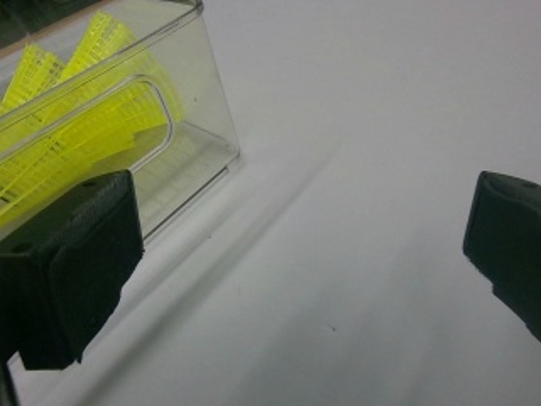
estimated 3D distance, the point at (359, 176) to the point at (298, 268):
5.6 cm.
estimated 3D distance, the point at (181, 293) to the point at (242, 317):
2.8 cm.
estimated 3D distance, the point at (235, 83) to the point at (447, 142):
14.1 cm.
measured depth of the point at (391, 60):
23.7 cm.
